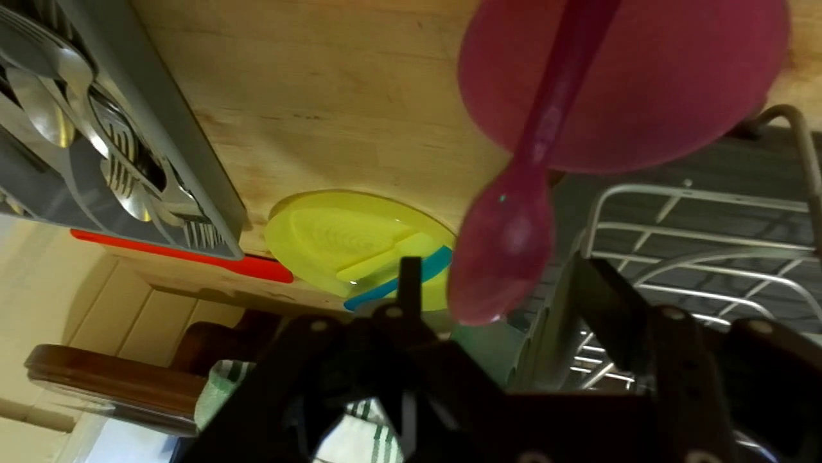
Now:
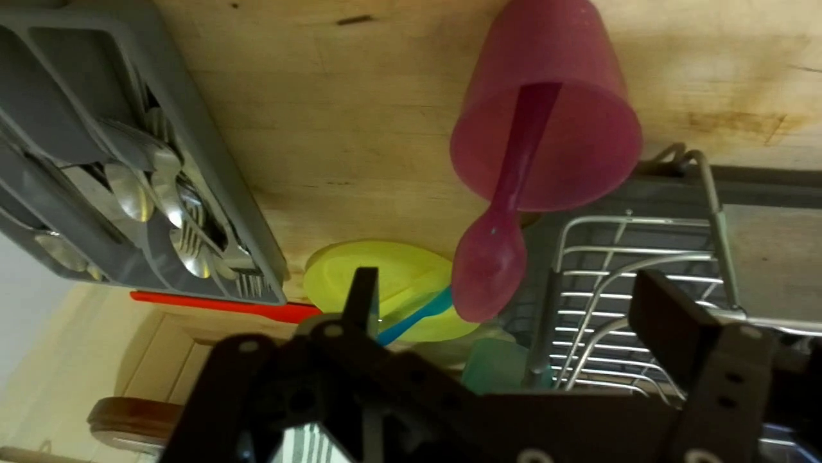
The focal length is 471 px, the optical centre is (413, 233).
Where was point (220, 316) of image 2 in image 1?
[176, 264]
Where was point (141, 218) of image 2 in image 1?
[60, 143]
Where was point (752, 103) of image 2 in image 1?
out of view
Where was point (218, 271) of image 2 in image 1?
[158, 215]
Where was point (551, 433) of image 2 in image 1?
on the gripper
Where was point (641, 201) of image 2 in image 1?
[704, 169]
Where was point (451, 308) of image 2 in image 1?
[438, 277]
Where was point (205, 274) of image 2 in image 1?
[146, 217]
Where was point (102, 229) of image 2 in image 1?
[17, 154]
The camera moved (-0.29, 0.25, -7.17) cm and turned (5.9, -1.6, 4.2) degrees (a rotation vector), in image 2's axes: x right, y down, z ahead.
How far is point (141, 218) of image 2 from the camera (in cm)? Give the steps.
In image 1: (60, 143)
Lens distortion: small
Without the rotation = (60, 143) rotated by (-5.9, 1.6, -4.2) degrees = (80, 218)
Shift in x = 80 - 141 = -61 px
Pixels from centre = 80 - 413 = -333 px
Depth = (focal length * move right - pixels from centre * move ahead) / shift = (471 * (-0.29) - (-333) * (-7.17)) / (-61) = (-136.59 - 2387.61) / (-61) = -2524.2 / (-61) = 41.4 cm
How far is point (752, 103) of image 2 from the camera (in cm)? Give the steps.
In image 1: out of view, so can't triangulate
Estimated depth: about 25.6 cm
